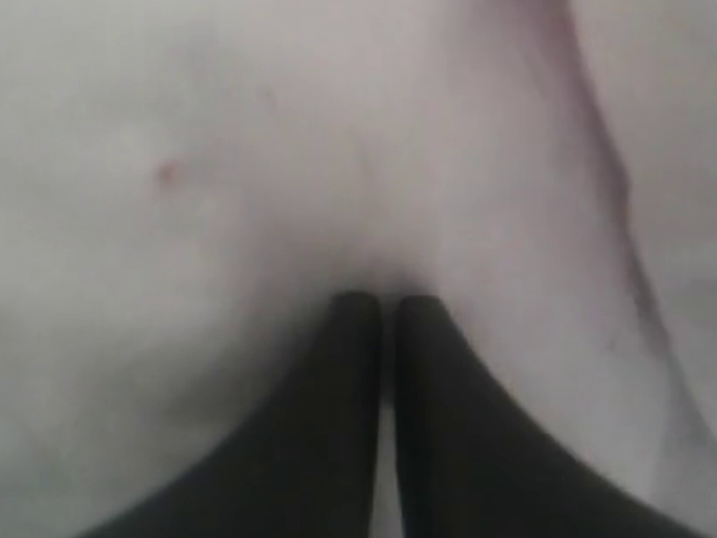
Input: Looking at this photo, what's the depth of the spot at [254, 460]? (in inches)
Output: Approx. 3.1 in
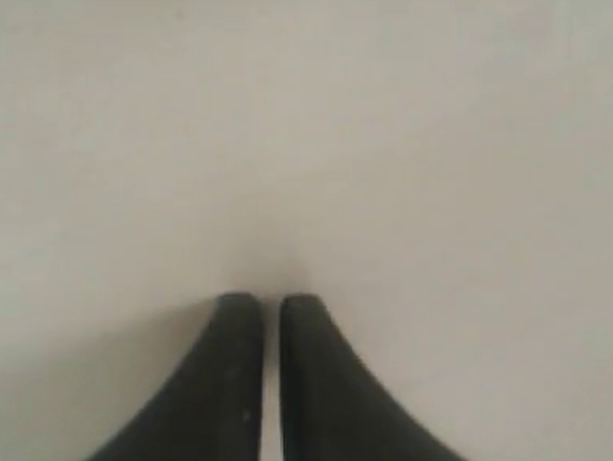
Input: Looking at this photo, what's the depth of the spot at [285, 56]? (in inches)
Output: Approx. 4.3 in
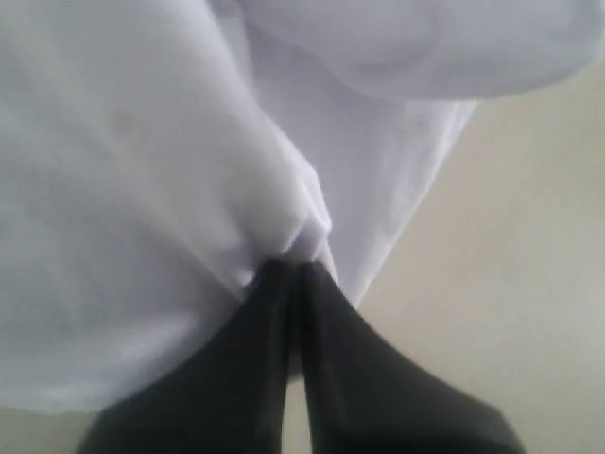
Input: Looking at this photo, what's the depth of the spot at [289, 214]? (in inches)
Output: Approx. 4.9 in
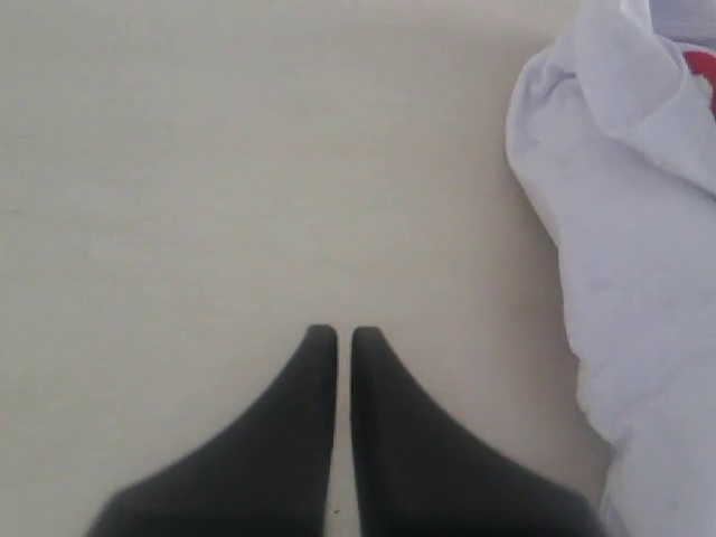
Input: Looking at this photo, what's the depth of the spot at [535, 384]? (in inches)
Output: Approx. 10.8 in
